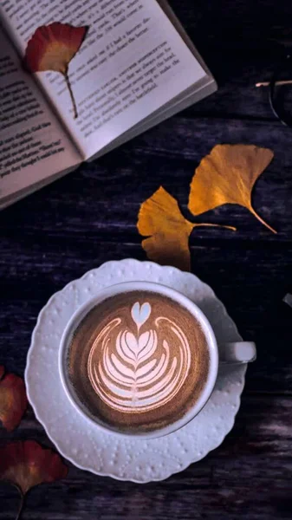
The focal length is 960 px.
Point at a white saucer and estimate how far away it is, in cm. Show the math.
Pixel: (112, 445)
Edges: (68, 283), (179, 471)
Size in pixels = sqrt((179 - 68)**2 + (471 - 283)**2) = 218 px
Real size ~ 14.7 cm
Depth = focal length * real size / size in pixels = 960 * 14.7 / 218 = 64.7 cm
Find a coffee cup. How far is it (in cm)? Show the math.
Pixel: (142, 359)
Edges: (59, 364), (255, 354)
Size in pixels = sqrt((255 - 59)**2 + (364 - 354)**2) = 196 px
Real size ~ 12.8 cm
Depth = focal length * real size / size in pixels = 960 * 12.8 / 196 = 62.7 cm
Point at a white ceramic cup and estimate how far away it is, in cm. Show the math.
Pixel: (175, 295)
Edges: (59, 353), (255, 356)
Size in pixels = sqrt((255 - 59)**2 + (356 - 353)**2) = 196 px
Real size ~ 12.6 cm
Depth = focal length * real size / size in pixels = 960 * 12.6 / 196 = 61.7 cm
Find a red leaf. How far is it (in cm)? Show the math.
Pixel: (55, 50)
Edges: (55, 22), (74, 116)
Size in pixels = sqrt((74 - 55)**2 + (116 - 22)**2) = 96 px
Real size ~ 6.8 cm
Depth = focal length * real size / size in pixels = 960 * 6.8 / 96 = 68.0 cm
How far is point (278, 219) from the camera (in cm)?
68.7
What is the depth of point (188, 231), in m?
0.684
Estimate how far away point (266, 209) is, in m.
0.688
